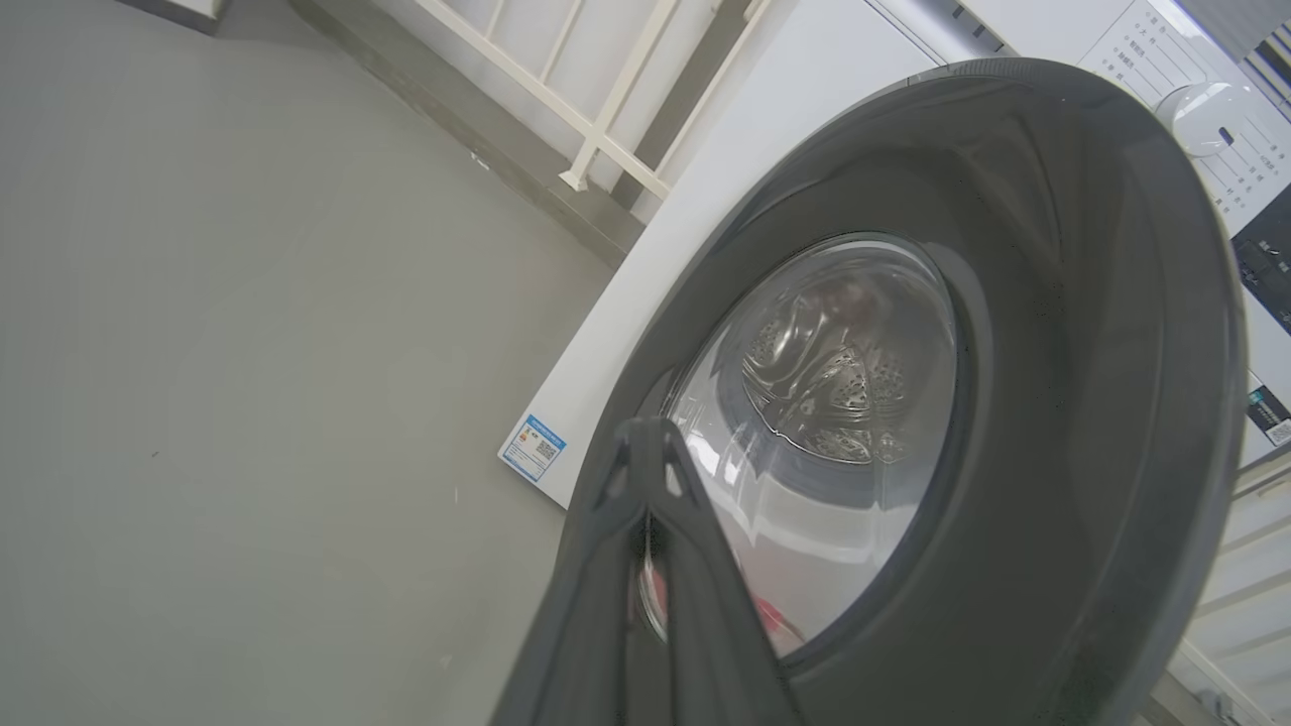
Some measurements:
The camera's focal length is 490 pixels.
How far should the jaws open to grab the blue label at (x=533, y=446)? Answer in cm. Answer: The blue label at (x=533, y=446): about 7.4 cm.
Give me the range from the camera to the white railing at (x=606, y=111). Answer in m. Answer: It's about 1.359 m away.
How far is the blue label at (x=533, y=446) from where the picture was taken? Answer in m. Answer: Its depth is about 0.732 m.
